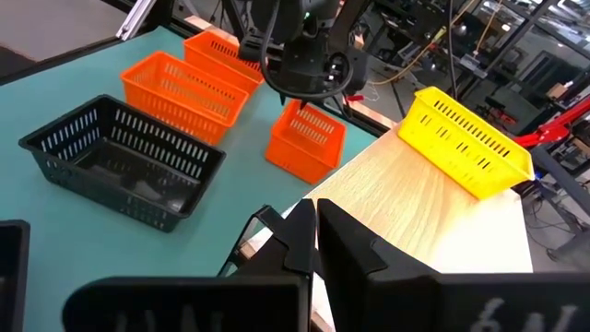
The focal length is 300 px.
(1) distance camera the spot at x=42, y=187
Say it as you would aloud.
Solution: two hundred eighty-two millimetres
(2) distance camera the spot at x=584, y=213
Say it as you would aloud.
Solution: two thousand eight hundred sixty-one millimetres
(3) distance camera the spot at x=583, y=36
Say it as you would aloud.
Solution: three thousand six hundred twenty-five millimetres
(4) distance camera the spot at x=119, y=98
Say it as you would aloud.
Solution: four hundred twenty-two millimetres
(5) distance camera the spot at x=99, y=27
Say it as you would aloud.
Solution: two thousand one hundred seventy-one millimetres
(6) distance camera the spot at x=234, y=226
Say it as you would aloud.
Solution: three hundred forty-nine millimetres
